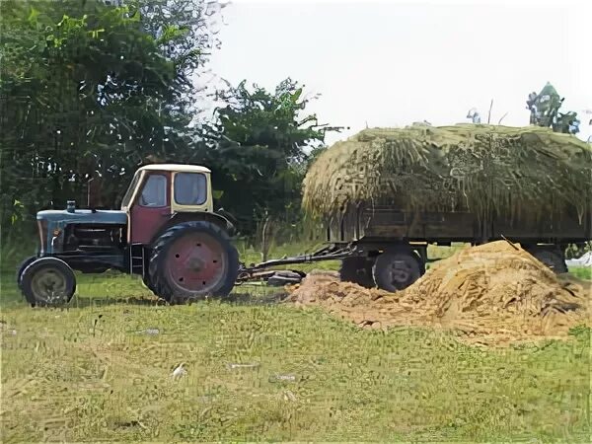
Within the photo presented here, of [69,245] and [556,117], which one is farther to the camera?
[556,117]

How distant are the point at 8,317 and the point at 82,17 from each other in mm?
9715

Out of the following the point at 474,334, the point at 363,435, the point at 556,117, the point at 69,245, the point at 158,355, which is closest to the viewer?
the point at 363,435

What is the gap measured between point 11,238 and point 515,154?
29.7ft

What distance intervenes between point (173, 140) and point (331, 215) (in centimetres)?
595

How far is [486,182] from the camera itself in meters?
11.7

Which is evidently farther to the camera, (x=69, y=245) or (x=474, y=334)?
(x=69, y=245)

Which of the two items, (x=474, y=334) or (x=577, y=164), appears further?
(x=577, y=164)

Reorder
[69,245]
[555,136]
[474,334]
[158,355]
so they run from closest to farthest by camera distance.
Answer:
[158,355] → [474,334] → [69,245] → [555,136]

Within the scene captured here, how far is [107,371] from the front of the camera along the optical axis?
19.1ft

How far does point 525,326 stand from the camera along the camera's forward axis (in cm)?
792

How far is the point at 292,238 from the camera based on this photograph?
15.5 m

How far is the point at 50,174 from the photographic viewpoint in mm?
15250

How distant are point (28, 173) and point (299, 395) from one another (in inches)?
457

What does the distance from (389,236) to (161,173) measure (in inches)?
140

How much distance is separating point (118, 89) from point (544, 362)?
1232 centimetres

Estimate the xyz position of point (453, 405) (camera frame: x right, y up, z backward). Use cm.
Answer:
(104, -121, -503)

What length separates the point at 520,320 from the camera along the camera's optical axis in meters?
8.07

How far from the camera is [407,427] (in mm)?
4633

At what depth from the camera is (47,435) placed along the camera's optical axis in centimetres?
444

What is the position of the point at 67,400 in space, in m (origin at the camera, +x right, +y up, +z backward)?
(-1.52, -1.19, -5.07)

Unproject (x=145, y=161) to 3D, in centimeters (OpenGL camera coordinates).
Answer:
(-313, 126, -1582)

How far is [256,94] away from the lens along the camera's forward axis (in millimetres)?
18359
